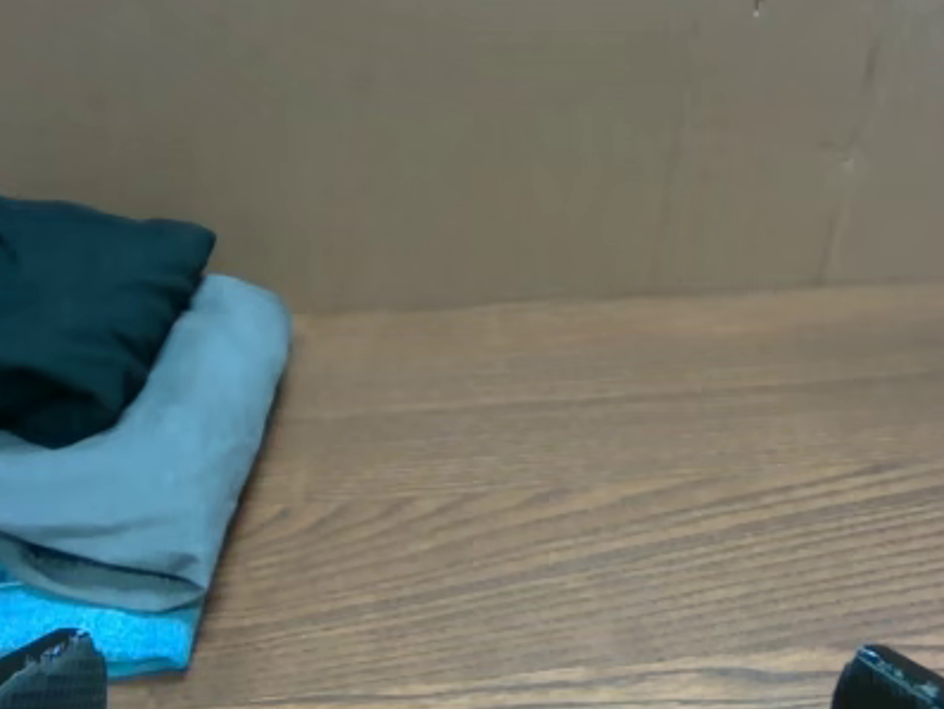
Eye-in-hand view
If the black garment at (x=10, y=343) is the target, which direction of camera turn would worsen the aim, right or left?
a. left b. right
b
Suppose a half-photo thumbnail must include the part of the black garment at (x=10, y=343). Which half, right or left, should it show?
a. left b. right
a
